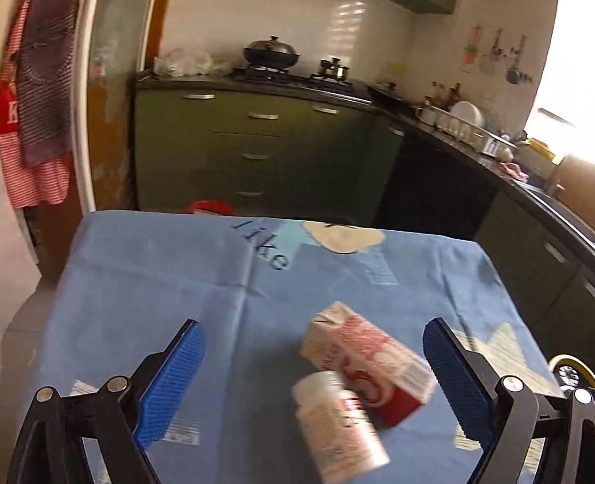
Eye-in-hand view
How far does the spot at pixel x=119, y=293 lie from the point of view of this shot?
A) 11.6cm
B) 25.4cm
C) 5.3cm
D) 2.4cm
B
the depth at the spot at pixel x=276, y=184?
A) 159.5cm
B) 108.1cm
A
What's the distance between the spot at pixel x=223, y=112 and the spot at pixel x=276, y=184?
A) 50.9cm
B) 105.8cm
A
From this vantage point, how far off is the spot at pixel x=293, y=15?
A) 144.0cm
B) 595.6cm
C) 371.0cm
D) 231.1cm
A
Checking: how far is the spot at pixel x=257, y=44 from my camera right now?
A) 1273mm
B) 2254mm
A
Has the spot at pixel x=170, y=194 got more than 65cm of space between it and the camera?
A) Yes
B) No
A
